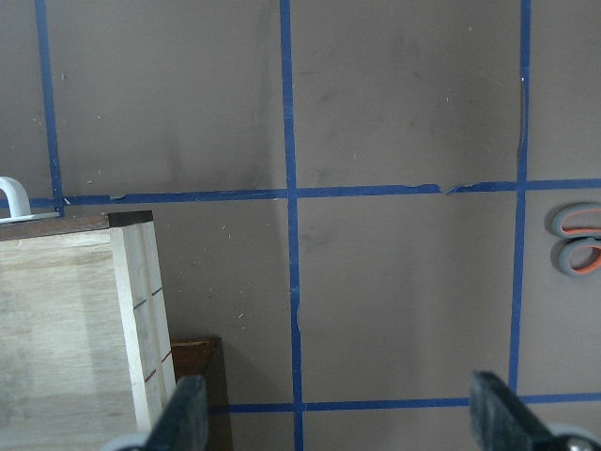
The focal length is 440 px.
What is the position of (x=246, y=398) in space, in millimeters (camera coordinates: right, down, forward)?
(-61, 190, 483)

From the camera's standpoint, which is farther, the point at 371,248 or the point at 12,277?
the point at 371,248

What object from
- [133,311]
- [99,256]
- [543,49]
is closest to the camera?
[133,311]

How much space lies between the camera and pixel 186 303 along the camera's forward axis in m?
0.468

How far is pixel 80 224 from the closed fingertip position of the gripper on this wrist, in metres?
0.195

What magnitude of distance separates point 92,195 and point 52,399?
0.660 feet

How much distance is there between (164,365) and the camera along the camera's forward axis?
33.6cm

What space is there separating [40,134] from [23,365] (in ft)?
0.759

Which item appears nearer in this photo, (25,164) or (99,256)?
(99,256)

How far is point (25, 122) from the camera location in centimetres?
44.2

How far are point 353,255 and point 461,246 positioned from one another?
0.114m

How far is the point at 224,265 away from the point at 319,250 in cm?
10.2

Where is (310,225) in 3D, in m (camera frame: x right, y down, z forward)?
(0.009, -0.001, 0.456)

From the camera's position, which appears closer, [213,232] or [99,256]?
[99,256]

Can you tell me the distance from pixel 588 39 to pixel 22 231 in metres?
0.520

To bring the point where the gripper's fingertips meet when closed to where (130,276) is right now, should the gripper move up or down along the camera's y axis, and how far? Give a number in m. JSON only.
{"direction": "up", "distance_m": 0.024}

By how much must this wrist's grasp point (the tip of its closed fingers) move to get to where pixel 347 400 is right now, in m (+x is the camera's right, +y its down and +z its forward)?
(0.039, 0.135, 0.323)

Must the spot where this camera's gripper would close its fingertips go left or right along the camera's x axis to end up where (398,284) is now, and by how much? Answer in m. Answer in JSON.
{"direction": "right", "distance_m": 0.091}

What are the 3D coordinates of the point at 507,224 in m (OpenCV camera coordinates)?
(0.215, -0.003, 0.455)

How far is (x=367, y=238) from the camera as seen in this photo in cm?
45.8

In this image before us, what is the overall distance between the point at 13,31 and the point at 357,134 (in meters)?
0.357

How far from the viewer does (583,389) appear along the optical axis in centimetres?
48.1

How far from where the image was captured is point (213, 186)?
0.451 meters

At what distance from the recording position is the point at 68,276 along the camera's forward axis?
338 mm

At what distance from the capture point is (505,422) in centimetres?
12.0

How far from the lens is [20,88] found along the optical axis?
43.7cm

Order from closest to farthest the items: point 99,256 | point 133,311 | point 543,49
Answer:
point 133,311 → point 99,256 → point 543,49
